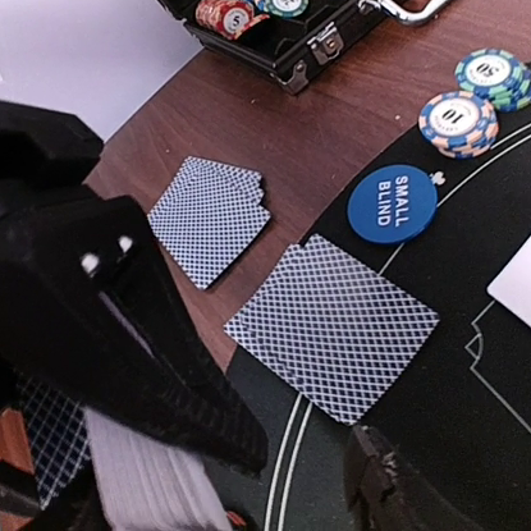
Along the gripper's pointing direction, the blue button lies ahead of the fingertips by fourteen centimetres.
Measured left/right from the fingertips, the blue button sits eight centimetres to the right.
